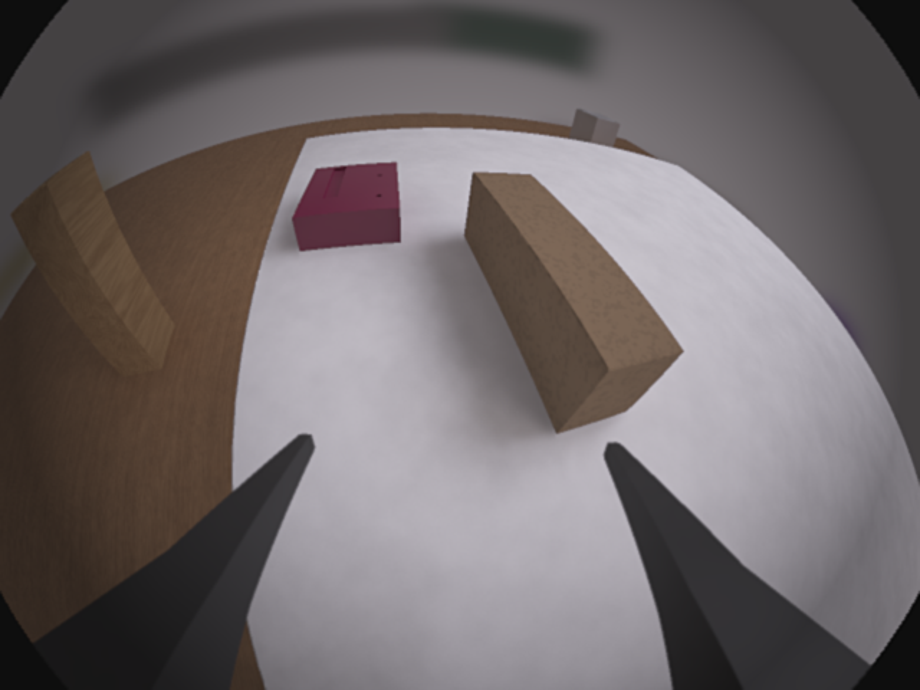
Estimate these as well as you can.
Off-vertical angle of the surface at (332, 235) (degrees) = 0°
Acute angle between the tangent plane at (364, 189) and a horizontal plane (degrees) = 0°
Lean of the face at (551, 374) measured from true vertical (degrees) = 0°
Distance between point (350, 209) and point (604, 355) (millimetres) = 213 millimetres
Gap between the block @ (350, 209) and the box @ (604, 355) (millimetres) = 56 millimetres
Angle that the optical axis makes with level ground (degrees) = 51°
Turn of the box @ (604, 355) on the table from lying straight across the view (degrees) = 75°
